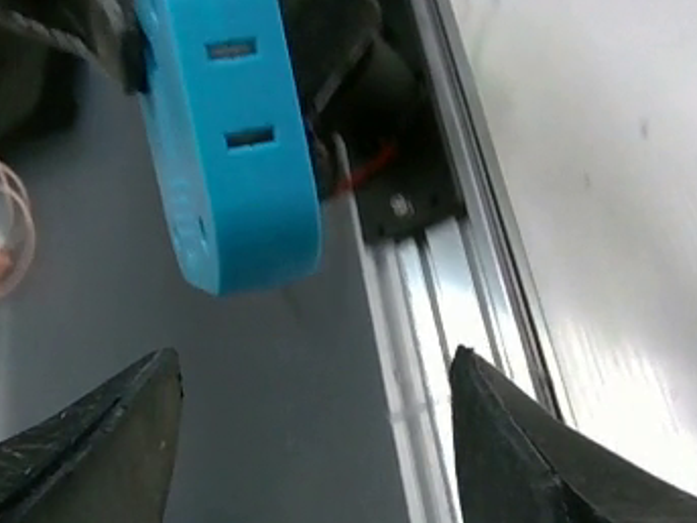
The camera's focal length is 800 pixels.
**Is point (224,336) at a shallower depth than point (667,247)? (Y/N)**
N

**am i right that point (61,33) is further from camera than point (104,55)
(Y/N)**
Y

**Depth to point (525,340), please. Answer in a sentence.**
The camera is 17.0in from point (525,340).

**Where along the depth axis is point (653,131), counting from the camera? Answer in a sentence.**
The camera is 17.0in from point (653,131).

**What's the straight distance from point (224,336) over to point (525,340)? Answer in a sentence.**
It's about 9.0in.

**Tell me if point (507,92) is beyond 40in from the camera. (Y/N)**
N

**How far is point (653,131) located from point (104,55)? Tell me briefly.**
About 13.7in apart.

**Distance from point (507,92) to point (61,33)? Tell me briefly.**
approx 14.2in

